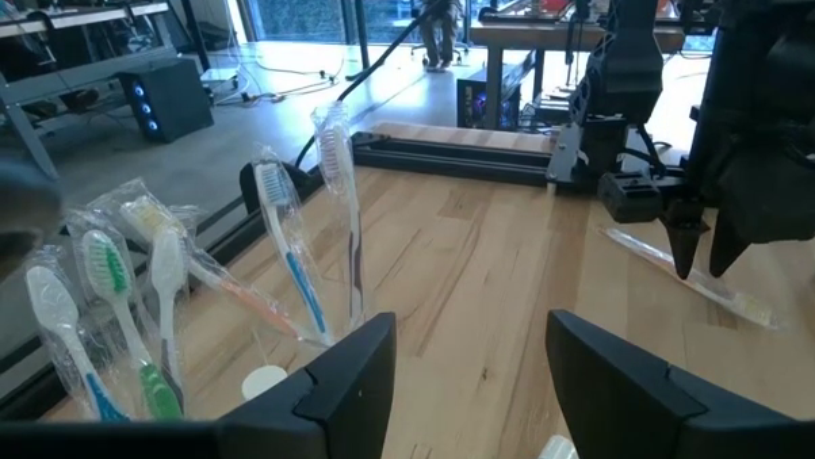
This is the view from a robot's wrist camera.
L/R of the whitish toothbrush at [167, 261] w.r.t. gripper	left
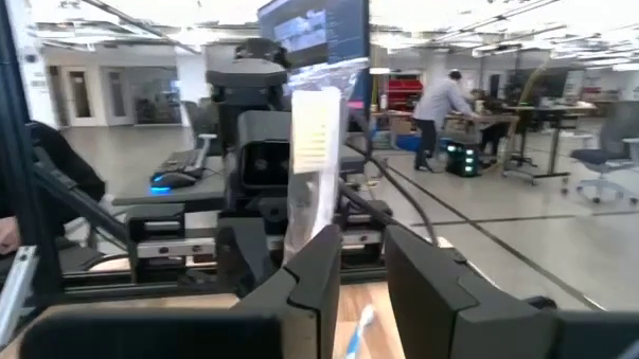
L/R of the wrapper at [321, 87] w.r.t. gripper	left
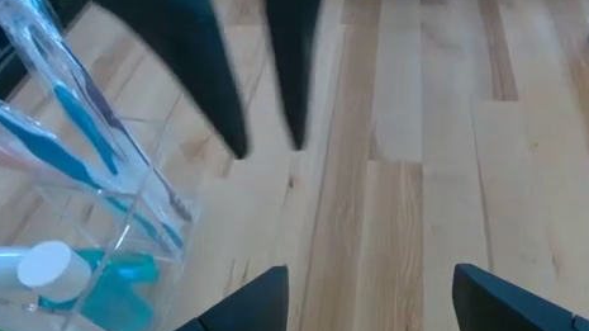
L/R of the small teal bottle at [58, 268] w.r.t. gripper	left
